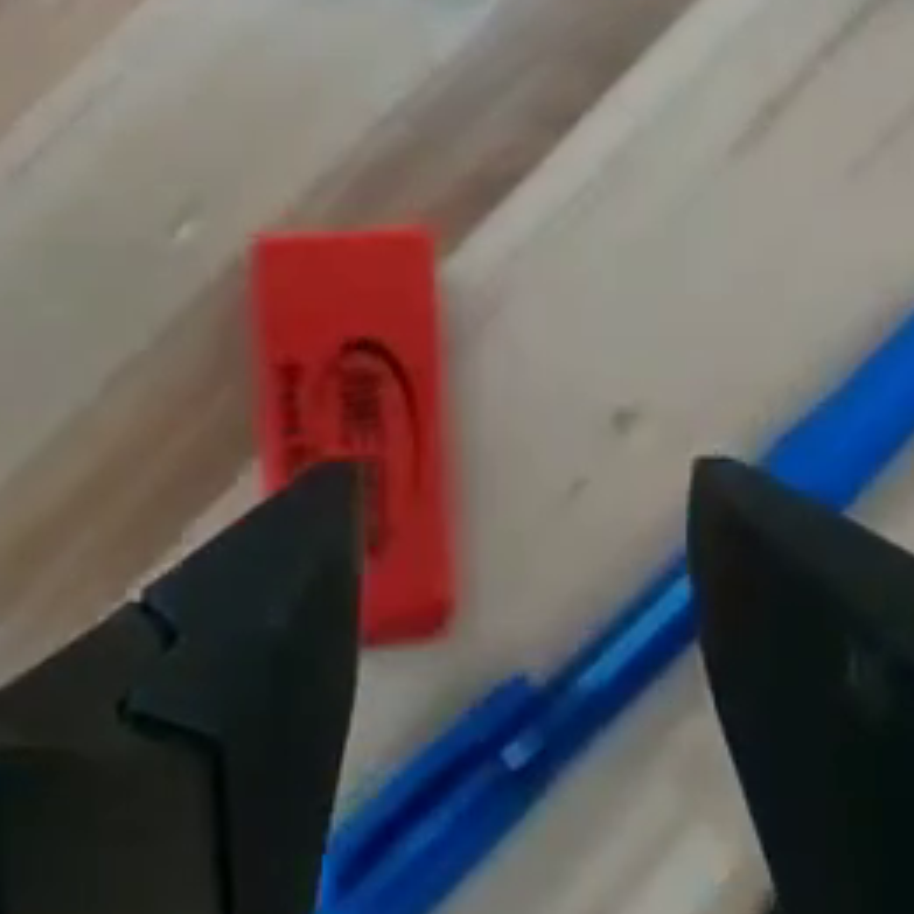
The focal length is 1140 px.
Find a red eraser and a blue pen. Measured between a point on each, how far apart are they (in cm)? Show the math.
Red eraser: pixel (351, 407), depth ~ 12.9 cm
Blue pen: pixel (446, 810), depth ~ 13.5 cm
Difference across the image ~ 5.0 cm
Depth difference = 13.5 - 12.9 = 0.6 cm
Straight-line distance = sqrt(difference across the image**2 + depth difference**2) = sqrt(5.0**2 + 0.6**2) = 5.0 cm
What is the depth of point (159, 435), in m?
0.13
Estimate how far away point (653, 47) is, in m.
0.14
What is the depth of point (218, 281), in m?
0.13
